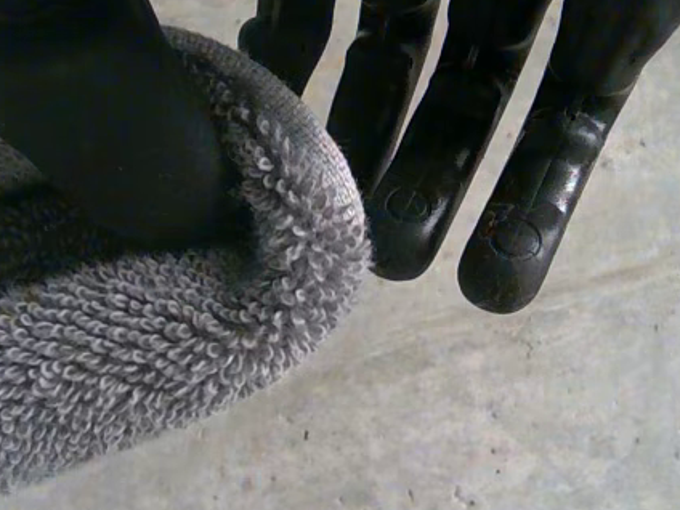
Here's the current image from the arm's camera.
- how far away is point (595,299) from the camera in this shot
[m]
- 0.725 m
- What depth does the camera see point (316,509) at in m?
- 0.633 m
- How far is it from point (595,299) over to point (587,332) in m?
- 0.041 m
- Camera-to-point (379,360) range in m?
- 0.688 m
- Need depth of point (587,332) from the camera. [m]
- 0.711 m
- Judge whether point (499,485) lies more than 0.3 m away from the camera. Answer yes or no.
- yes
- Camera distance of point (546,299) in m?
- 0.722 m
